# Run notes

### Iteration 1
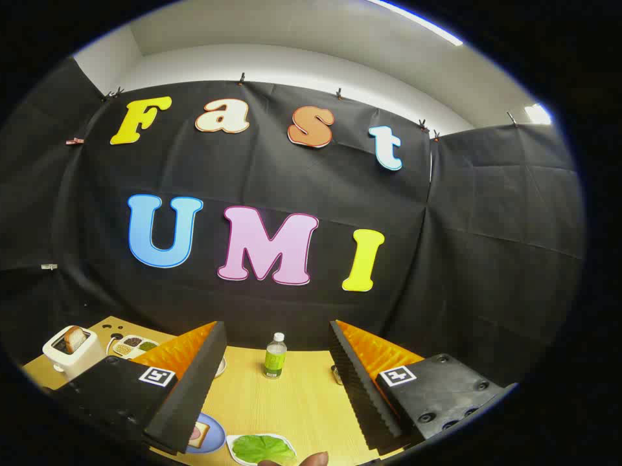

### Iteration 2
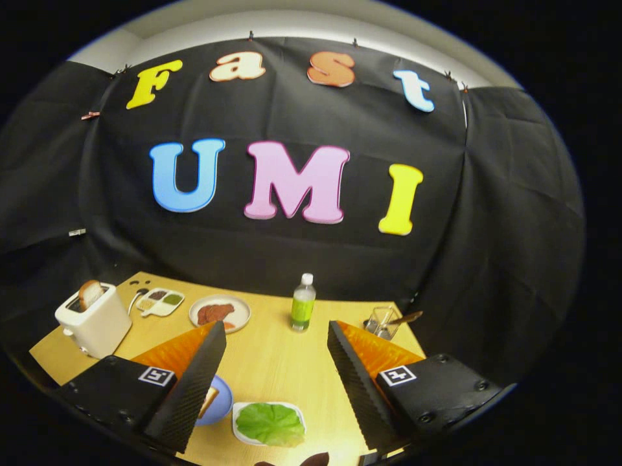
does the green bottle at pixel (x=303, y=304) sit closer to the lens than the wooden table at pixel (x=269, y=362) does no
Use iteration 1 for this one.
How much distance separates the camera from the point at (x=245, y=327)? roughly 743 millimeters
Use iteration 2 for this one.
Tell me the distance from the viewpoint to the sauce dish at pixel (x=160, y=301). roughly 554 millimeters
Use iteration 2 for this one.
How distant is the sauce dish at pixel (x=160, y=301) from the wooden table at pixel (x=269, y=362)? roughly 446 millimeters
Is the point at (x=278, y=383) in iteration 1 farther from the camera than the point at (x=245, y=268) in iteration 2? no
